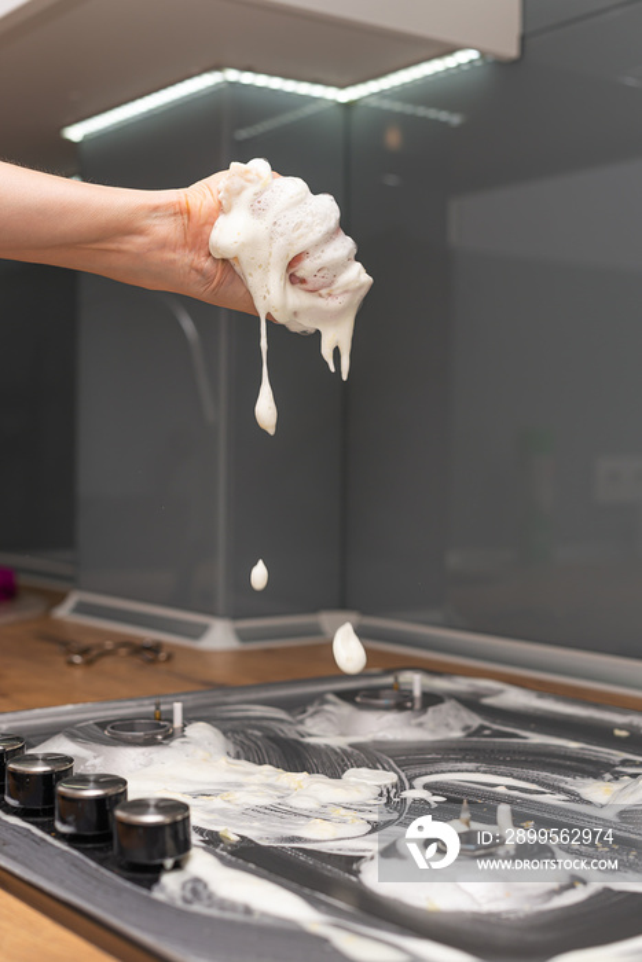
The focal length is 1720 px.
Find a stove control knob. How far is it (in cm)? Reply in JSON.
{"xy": [151, 832], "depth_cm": 95.6}
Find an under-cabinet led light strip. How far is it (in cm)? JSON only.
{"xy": [267, 83], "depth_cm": 181.9}
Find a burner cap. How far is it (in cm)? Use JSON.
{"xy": [139, 730], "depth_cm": 125.3}
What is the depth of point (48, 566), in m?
2.558
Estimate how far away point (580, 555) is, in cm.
161.3
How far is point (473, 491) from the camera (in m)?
1.749
